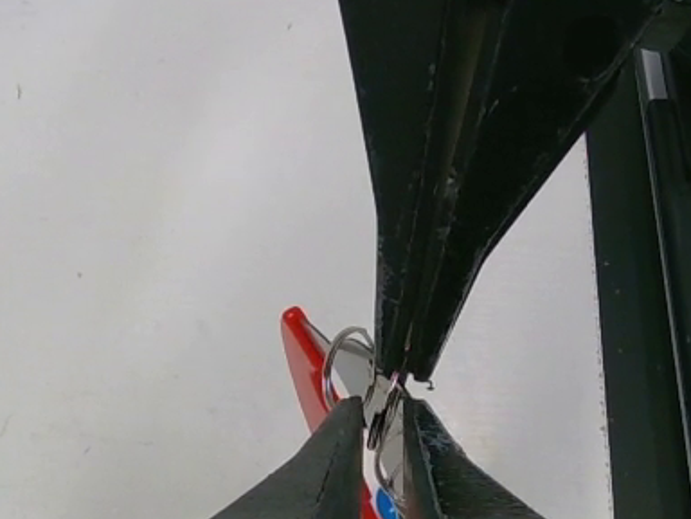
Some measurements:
- true distance the point at x=218, y=397 to the point at x=632, y=127 (millimeters): 268
- distance from camera to the point at x=218, y=397 (millimeters): 318
- the point at x=675, y=136 depth value (millimeters): 377
- the point at x=180, y=489 observed depth (millimeters): 293
